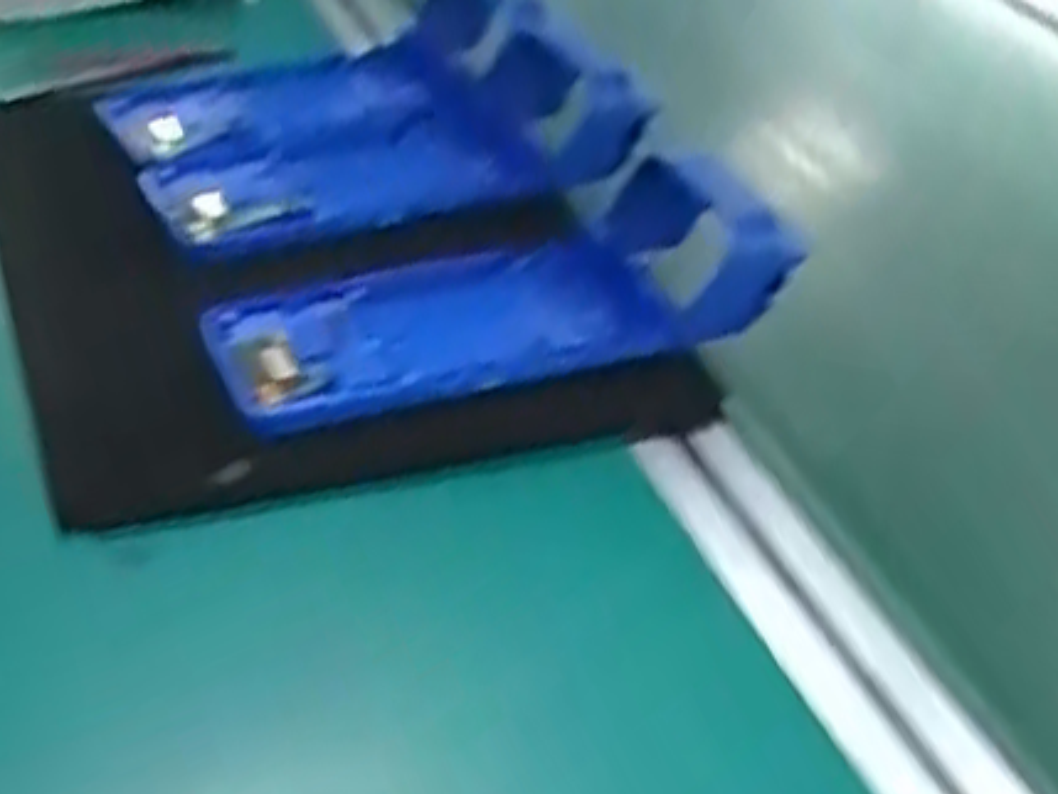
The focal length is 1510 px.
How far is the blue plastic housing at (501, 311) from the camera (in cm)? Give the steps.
Edges: (231, 398), (779, 216)
True size ~ 21.8 cm
Size in pixels = sqrt((779 - 231)**2 + (398 - 216)**2) = 577 px
Distance = focal length * true size / size in pixels = 1510 * 21.8 / 577 = 57.1 cm
